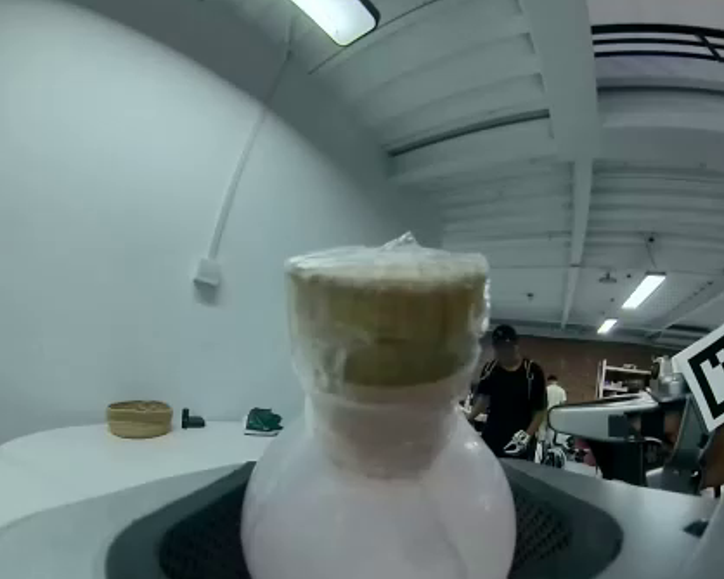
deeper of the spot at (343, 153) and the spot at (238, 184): The spot at (343, 153).
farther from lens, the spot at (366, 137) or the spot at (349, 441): The spot at (366, 137).
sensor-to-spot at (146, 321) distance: 79 centimeters.
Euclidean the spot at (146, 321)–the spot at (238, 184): 67 centimeters.
